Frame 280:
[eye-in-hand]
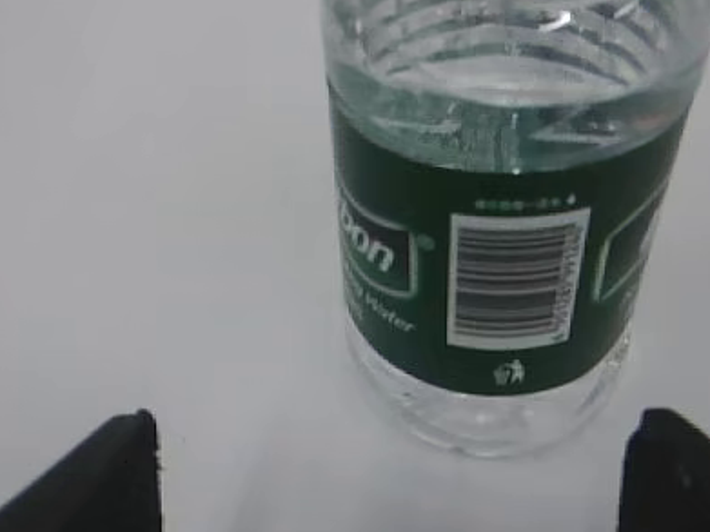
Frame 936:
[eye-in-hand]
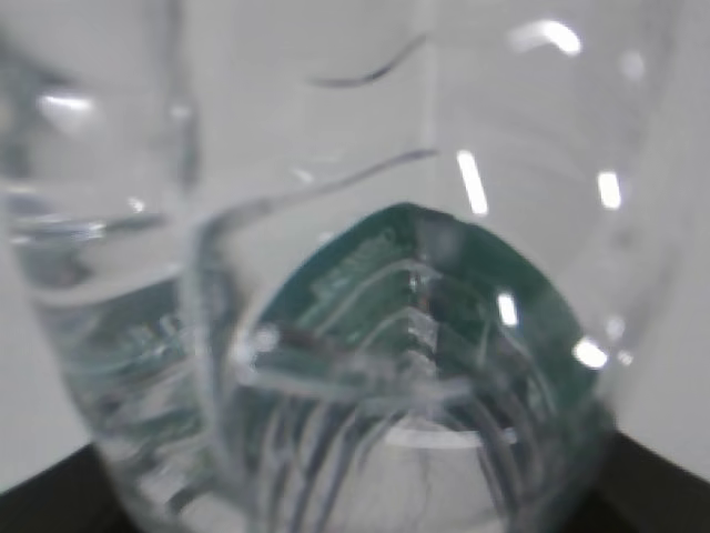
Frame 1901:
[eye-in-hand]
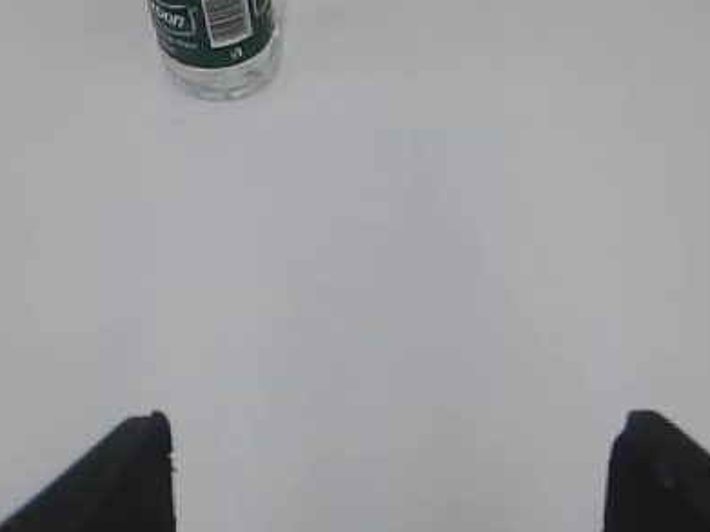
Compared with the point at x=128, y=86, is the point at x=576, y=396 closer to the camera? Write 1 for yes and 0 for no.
1
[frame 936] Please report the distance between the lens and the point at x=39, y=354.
29.6 cm
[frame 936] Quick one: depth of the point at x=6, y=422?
28.0 cm
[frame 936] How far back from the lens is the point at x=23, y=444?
29.2 cm
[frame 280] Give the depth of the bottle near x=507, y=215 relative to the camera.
13.3 cm
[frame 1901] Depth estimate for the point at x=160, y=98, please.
46.0 cm
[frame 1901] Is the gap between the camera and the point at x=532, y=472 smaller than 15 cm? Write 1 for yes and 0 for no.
0
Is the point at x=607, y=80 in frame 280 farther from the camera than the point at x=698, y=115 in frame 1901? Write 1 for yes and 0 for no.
0
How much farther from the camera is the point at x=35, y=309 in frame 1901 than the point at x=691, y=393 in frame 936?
13.8 cm
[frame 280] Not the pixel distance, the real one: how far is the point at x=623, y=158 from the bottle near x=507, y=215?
1.9 cm
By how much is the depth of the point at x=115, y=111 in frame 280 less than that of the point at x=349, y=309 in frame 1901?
10.9 cm
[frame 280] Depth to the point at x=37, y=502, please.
9.3 cm
